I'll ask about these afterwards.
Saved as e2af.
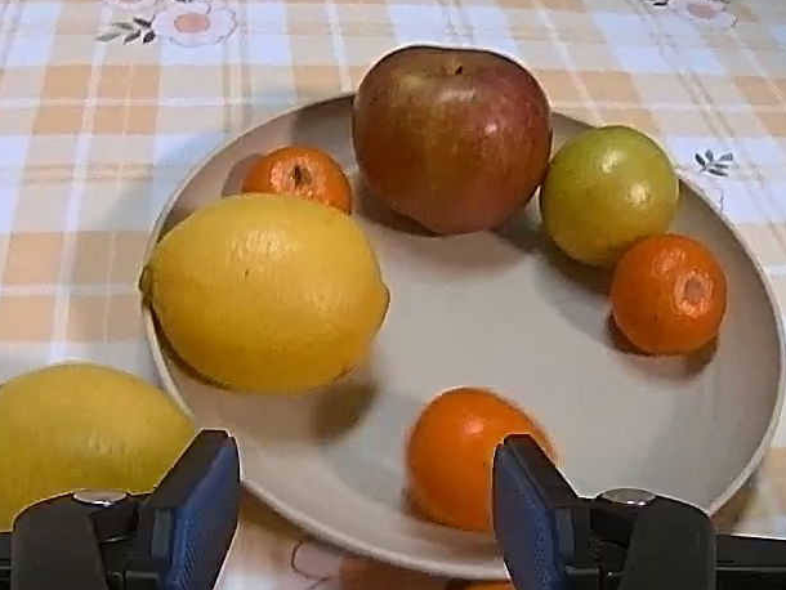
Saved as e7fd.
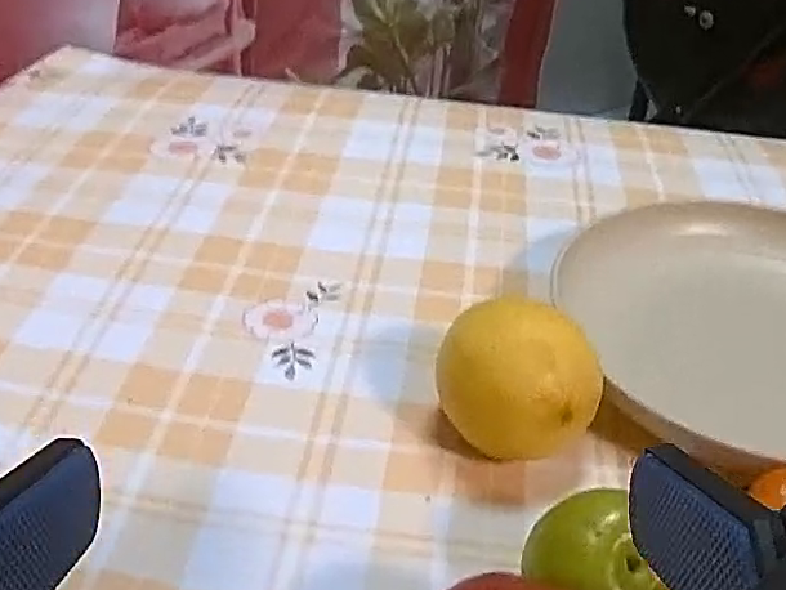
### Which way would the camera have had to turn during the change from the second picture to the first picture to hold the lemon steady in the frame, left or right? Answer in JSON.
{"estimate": "left"}

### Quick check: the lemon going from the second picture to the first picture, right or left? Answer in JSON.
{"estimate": "left"}

